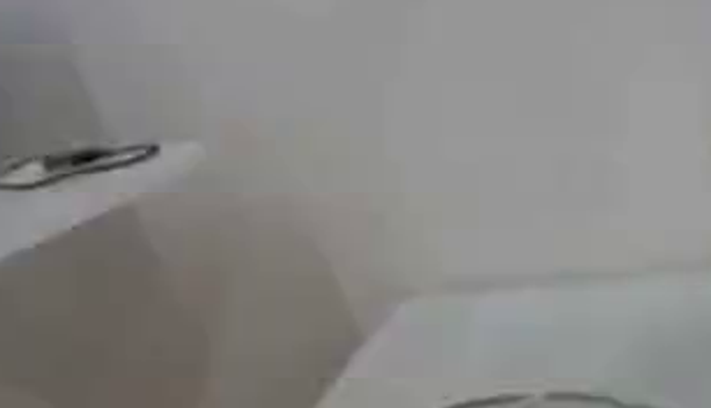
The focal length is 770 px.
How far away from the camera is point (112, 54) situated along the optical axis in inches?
36.68

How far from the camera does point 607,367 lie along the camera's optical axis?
0.574m

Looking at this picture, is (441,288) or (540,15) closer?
(540,15)

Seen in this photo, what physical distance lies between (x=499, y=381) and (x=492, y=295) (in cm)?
18.7

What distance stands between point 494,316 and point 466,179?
15.4 centimetres

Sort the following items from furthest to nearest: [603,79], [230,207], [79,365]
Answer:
1. [79,365]
2. [230,207]
3. [603,79]

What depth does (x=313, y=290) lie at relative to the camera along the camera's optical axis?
91.4cm

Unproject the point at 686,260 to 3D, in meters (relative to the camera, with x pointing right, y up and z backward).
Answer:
(0.330, -0.055, -0.721)

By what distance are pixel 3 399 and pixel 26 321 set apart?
6.16 inches

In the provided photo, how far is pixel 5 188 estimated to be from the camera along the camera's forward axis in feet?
2.367

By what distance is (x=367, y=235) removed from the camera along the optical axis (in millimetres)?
864

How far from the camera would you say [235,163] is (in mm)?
906

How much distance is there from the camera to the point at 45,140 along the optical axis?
3.290 ft

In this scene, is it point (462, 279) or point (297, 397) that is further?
point (297, 397)

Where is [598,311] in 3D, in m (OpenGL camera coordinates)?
(0.224, -0.098, -0.672)

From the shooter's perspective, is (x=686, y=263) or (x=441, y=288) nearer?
(x=686, y=263)

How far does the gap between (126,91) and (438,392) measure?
539mm

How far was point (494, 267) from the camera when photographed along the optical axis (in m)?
0.809

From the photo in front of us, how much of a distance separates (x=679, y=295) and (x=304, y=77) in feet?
1.461

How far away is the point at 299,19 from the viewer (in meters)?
0.827

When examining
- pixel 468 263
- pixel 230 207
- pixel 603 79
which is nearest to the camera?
pixel 603 79

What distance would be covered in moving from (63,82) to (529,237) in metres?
0.573

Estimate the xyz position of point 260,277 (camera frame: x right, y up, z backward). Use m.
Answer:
(-0.109, -0.089, -0.938)
